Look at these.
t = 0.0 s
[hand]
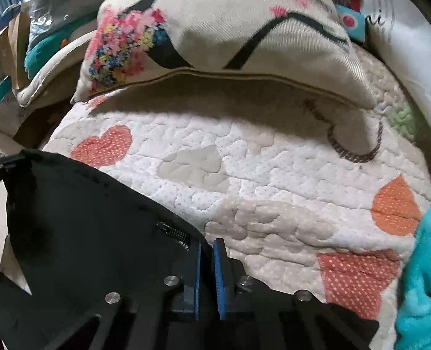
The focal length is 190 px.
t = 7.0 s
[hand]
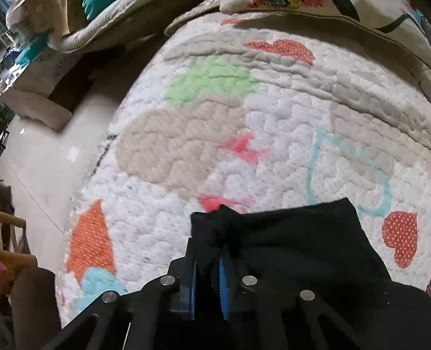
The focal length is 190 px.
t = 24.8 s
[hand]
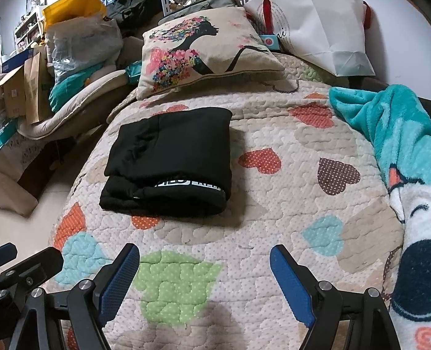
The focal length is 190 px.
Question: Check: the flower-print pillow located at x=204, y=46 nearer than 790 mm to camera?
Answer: Yes

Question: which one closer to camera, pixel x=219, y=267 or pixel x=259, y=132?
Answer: Pixel x=219, y=267

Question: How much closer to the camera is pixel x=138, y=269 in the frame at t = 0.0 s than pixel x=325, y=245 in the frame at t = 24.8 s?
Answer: 58 mm

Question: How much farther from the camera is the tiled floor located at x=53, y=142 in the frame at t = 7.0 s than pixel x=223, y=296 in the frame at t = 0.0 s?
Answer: 711 mm

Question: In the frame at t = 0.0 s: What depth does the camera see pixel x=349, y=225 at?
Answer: Around 113 mm

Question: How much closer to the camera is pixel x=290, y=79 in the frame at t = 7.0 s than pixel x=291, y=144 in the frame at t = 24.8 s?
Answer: 122 mm

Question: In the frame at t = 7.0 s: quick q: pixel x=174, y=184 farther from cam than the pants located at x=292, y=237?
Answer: Yes

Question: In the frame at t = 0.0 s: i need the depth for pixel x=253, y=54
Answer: Around 129 mm

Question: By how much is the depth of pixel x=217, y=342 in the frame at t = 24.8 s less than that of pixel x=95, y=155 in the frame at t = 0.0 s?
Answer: 72 mm

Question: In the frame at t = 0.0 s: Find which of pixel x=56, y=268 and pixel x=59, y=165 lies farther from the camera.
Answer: Pixel x=59, y=165

